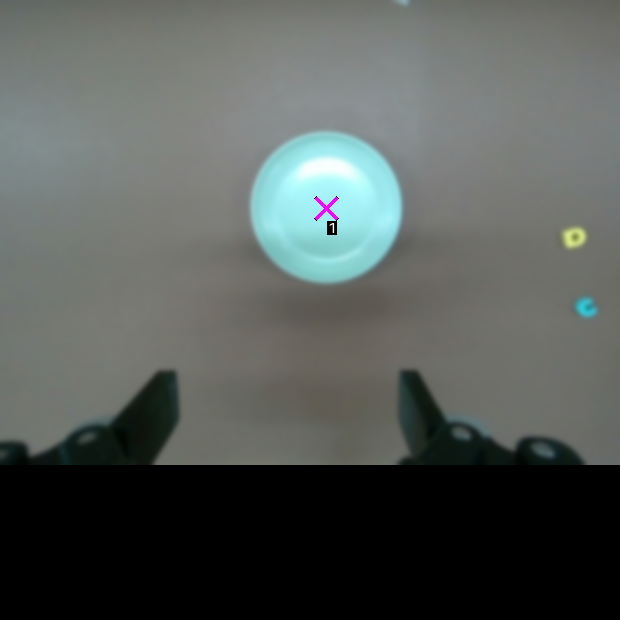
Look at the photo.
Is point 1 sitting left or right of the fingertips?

Right

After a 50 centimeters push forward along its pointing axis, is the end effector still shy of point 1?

Nope

